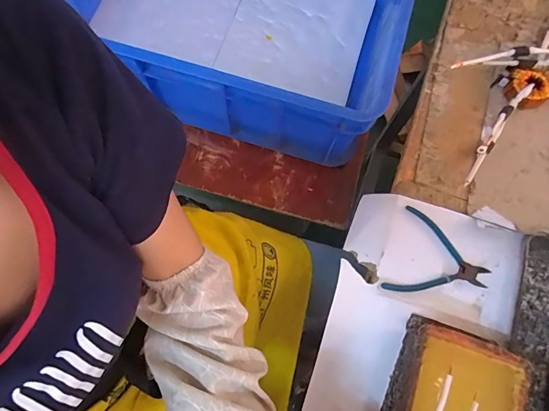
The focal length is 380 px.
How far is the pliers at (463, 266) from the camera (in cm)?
53.8
